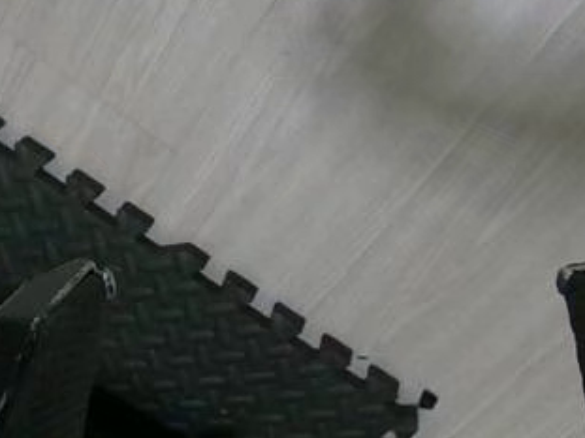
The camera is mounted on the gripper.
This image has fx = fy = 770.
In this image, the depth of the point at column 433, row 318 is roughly 62.3 centimetres.
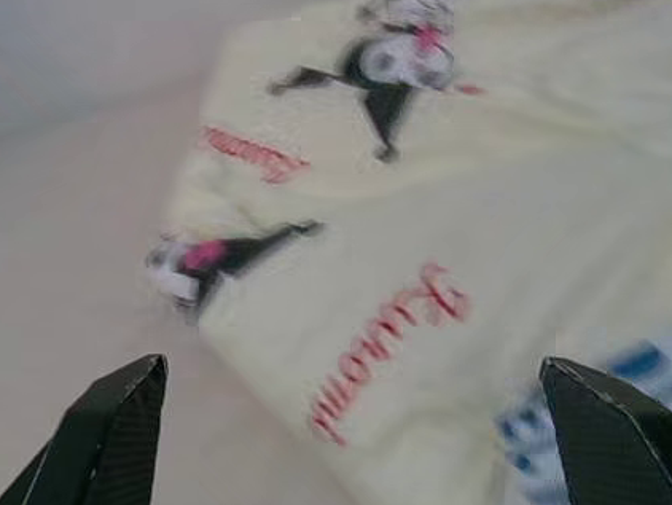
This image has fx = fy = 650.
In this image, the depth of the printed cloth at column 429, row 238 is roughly 45.0 centimetres.
